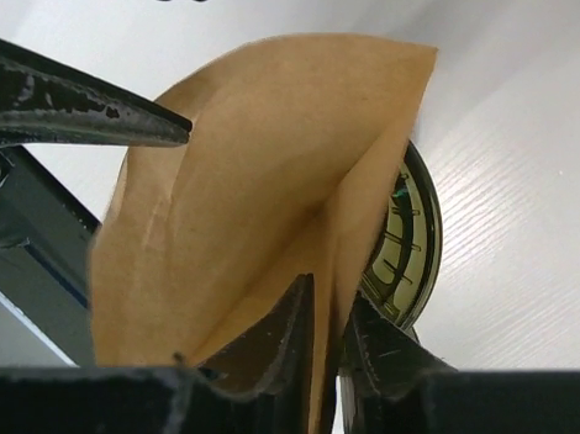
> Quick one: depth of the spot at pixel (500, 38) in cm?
30.1
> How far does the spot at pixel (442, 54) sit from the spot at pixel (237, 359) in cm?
28.4
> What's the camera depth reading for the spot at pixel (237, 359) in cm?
8.5
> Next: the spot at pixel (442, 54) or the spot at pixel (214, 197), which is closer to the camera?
spot at pixel (214, 197)
